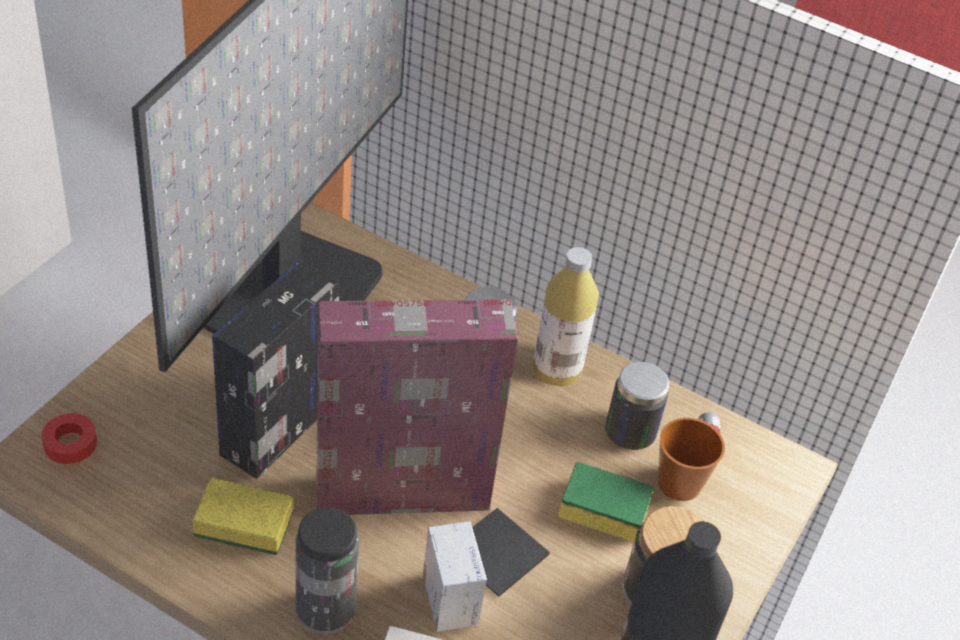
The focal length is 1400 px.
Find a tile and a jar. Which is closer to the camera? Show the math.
Tile: pixel (505, 551), depth ~ 159.9 cm
Jar: pixel (326, 570), depth ~ 141.5 cm
Depths: 141.5 < 159.9
Closer: jar
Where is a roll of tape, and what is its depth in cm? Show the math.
Pixel: (72, 449)
Opposite edges: (43, 443), (95, 433)
Size in pixels = sqrt((95 - 43)**2 + (443 - 433)**2) = 53 px
Physical size ~ 5.9 cm
Depth = focal length * physical size / size in pixels = 1400 * 5.9 / 53 = 155.8 cm
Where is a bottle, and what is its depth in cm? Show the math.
Pixel: (566, 321)
Opposite edges: (542, 311), (592, 321)
Size in pixels = sqrt((592 - 542)**2 + (321 - 311)**2) = 51 px
Physical size ~ 6.2 cm
Depth = focal length * physical size / size in pixels = 1400 * 6.2 / 51 = 170.2 cm
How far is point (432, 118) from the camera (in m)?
2.003
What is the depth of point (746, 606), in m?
1.584
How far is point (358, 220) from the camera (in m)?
2.227
